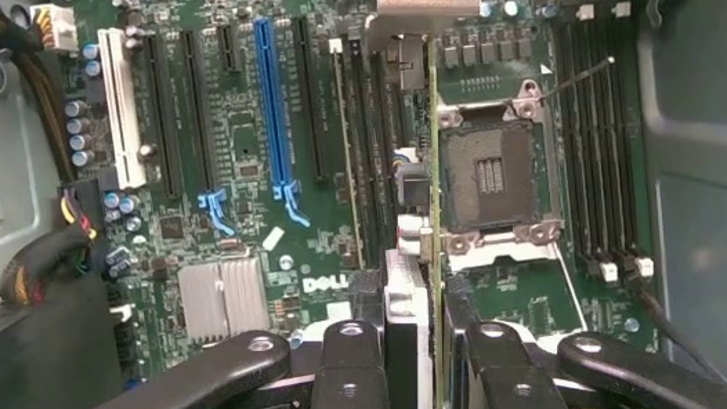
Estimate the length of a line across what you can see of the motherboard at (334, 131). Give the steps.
Real size ≈ 31.8 cm
Opposite edges: (73, 153), (639, 107)
Size in the image = √((639 − 73)² + (153 − 107)²) = 568 px
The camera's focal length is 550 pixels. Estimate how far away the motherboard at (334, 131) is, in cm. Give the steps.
Depth = focal length × real size / size in the image = 550 × 31.8 / 568 = 30.8 cm
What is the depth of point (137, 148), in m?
0.296
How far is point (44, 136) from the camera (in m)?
0.289
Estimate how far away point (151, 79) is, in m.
0.295
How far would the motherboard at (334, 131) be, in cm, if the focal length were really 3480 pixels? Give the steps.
Depth = focal length × real size / size in the image = 3480 × 31.8 / 568 = 194.8 cm
